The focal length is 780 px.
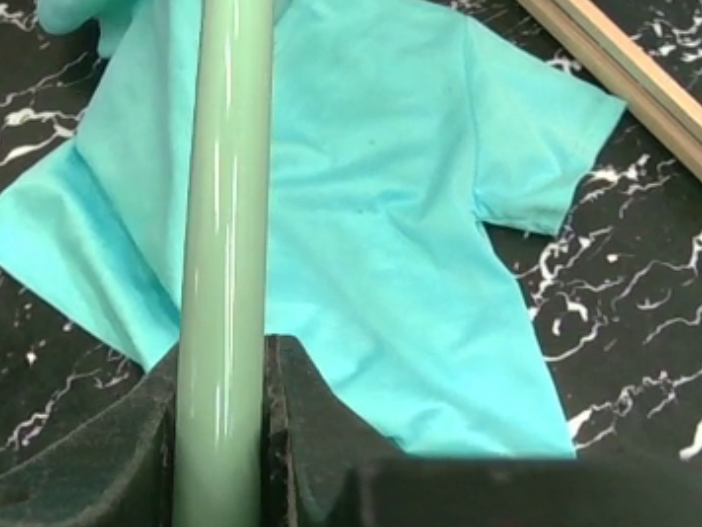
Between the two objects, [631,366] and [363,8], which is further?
[363,8]

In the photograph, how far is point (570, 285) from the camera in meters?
0.536

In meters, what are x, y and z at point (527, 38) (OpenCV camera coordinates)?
(0.135, -0.174, 0.614)

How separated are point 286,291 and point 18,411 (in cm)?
17.9

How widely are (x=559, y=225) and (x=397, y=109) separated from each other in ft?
0.454

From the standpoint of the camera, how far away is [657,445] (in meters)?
0.501

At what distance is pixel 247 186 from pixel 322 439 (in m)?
0.038

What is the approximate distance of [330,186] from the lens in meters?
0.531

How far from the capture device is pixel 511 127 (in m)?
0.555

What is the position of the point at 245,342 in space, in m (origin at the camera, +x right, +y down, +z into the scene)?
(-0.014, 0.010, 0.102)

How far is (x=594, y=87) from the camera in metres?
0.597

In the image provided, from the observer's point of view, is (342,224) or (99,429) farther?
(342,224)

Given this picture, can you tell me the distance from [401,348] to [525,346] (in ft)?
0.259

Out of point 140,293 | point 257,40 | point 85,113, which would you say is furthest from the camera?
point 85,113

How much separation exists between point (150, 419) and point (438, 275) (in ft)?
1.392

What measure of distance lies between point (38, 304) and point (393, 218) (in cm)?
24.0

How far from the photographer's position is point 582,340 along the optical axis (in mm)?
522

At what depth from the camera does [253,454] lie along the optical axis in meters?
0.099

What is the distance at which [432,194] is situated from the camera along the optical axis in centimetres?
53.1

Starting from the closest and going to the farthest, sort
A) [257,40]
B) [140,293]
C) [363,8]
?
[257,40]
[140,293]
[363,8]

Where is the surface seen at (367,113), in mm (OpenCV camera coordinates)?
(11, -107, 561)

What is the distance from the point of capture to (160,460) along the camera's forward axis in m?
0.090

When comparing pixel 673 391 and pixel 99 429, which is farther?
pixel 673 391
